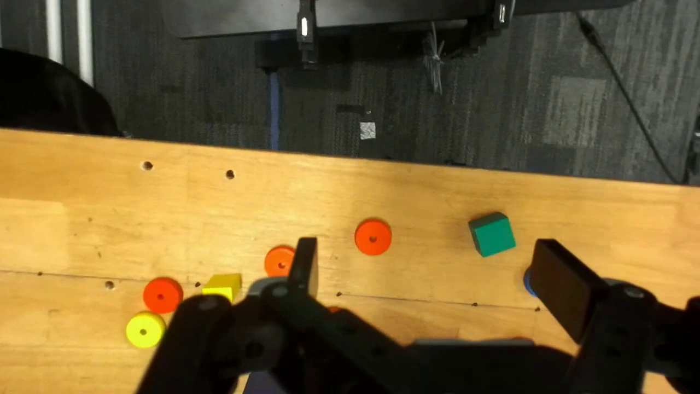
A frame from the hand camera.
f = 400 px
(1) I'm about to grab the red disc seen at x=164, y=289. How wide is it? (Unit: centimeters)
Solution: 4.0 centimetres
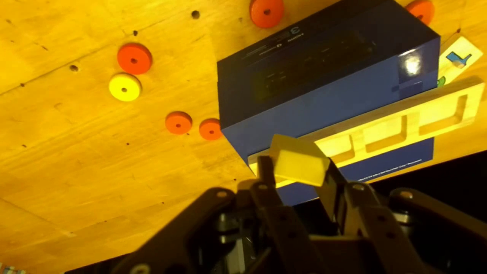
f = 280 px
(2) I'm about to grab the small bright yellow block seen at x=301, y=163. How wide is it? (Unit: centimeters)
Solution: 3.4 centimetres
